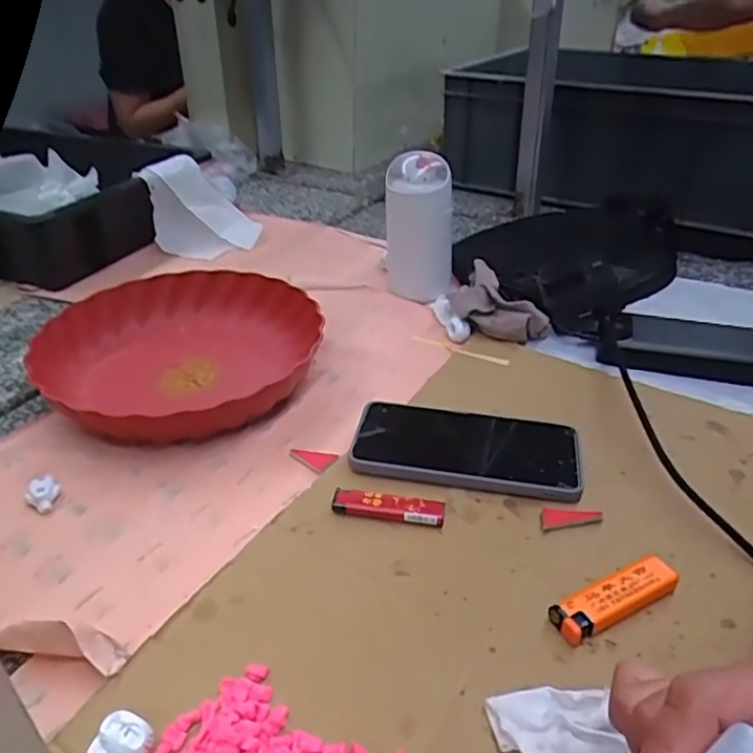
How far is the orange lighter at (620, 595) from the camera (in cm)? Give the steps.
Edges: (557, 629), (669, 566)
Actual size across the line of sight ≈ 7.4 cm
Apparent size = sqrt((669 - 557)^2 + (629 - 566)^2) = 129 px
Focal length ≈ 650 px
Depth = focal length * actual size / apparent size = 650 * 7.4 / 129 = 37.3 cm
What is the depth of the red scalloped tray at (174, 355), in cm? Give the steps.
Edges: (24, 364), (324, 326)
Actual size across the line of sight ≈ 26.4 cm
Apparent size = sqrt((324 - 24)^2 + (364 - 326)^2) = 302 px
Depth = focal length * actual size / apparent size = 650 * 26.4 / 302 = 56.8 cm
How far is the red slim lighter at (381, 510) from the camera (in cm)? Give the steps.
Edges: (332, 499), (444, 515)
Actual size across the line of sight ≈ 7.5 cm
Apparent size = sqrt((444 - 332)^2 + (515 - 499)^2) = 113 px
Depth = focal length * actual size / apparent size = 650 * 7.5 / 113 = 43.1 cm
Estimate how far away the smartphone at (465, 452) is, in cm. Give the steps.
Edges: (353, 436), (581, 467)
Actual size across the line of sight ≈ 17.0 cm
Apparent size = sqrt((581 - 353)^2 + (467 - 436)^2) = 230 px
Depth = focal length * actual size / apparent size = 650 * 17.0 / 230 = 48.0 cm
